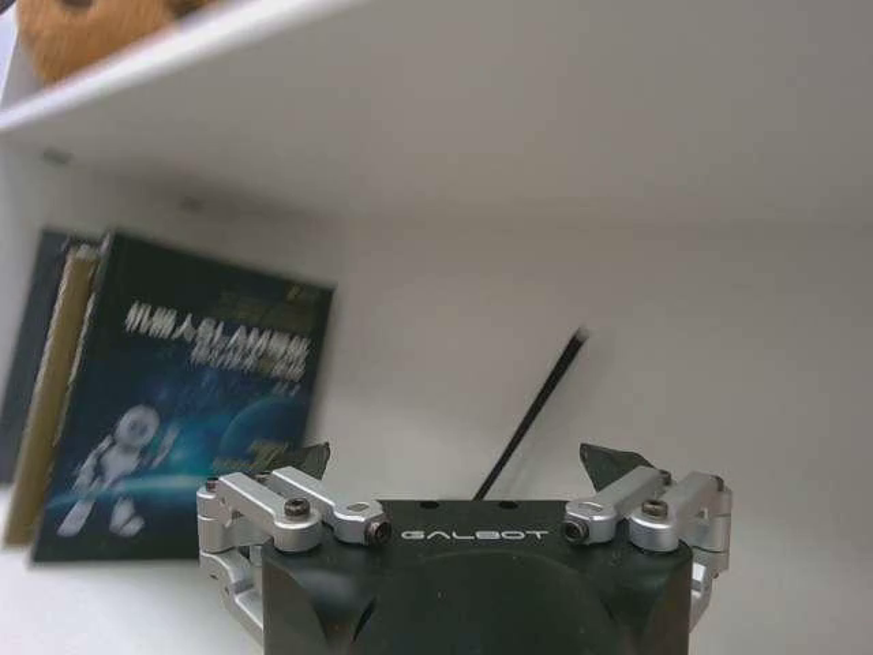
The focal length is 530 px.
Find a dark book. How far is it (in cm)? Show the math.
Pixel: (179, 411)
Edges: (143, 560), (222, 262)
Size in pixels = sqrt((222 - 143)^2 + (560 - 262)^2) = 308 px
True size ≈ 24.9 cm
Distance = focal length * true size / size in pixels = 530 * 24.9 / 308 = 42.8 cm
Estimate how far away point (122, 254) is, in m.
0.411
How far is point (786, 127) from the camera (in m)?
0.175
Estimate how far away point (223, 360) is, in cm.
45.3
